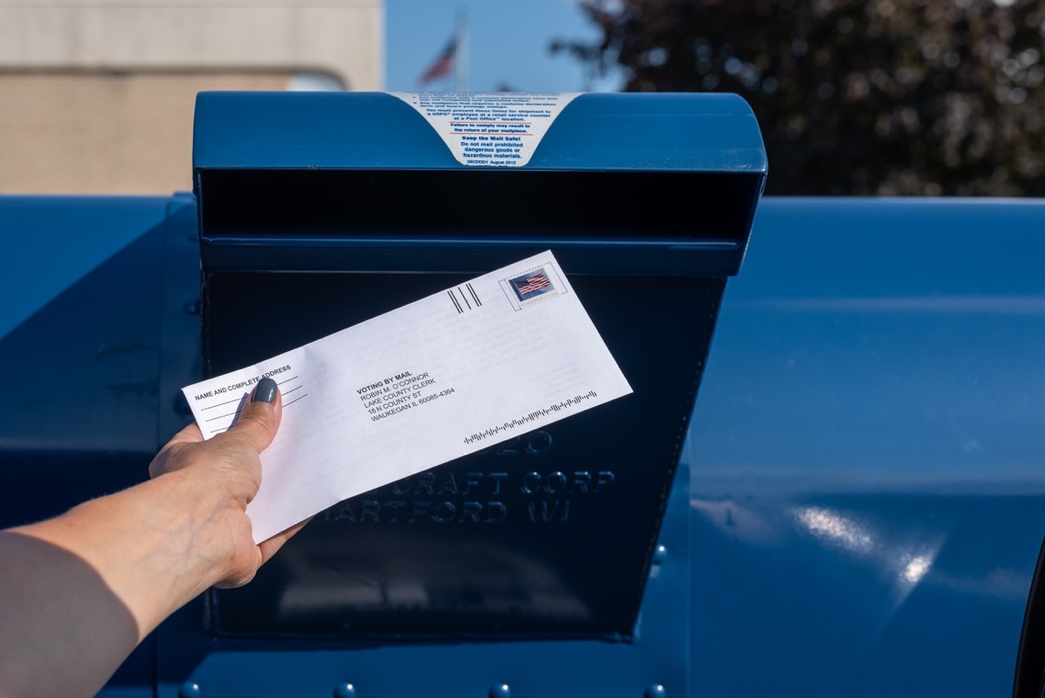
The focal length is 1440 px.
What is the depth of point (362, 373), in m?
0.852
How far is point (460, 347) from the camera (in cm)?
85.0
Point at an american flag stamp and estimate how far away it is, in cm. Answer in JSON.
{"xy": [532, 287], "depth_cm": 84.3}
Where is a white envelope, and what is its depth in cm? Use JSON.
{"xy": [418, 387], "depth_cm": 85.2}
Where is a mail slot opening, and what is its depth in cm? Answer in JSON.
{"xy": [480, 203], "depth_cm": 91.0}
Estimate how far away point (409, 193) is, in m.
0.906
